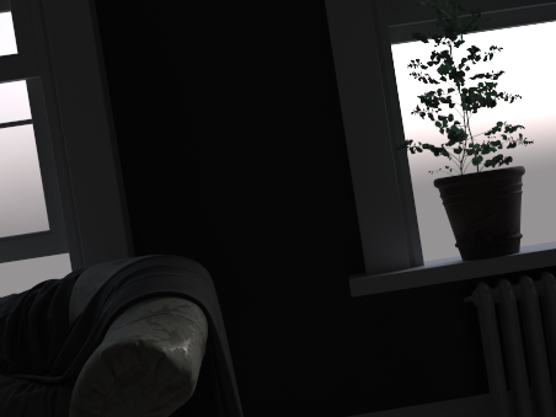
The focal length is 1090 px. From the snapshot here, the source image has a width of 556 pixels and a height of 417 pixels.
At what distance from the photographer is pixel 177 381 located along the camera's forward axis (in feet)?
9.55

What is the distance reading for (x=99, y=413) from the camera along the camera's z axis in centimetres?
292

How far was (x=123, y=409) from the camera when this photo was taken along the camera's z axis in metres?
2.92

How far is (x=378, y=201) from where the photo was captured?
441 centimetres

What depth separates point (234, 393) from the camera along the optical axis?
3272mm

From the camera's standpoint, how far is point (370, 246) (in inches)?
174

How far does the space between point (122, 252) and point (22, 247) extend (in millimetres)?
424

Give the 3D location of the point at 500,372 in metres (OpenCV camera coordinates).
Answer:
(0.86, 0.63, 4.14)

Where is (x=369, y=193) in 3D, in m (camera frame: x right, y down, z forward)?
(0.37, -0.06, 4.41)

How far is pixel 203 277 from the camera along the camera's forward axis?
349 cm

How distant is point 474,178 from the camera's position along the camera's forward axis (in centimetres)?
419

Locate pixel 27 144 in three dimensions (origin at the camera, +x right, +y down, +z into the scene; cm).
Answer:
(-101, -26, 460)

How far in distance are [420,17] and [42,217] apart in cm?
175

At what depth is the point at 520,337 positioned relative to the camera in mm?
4150
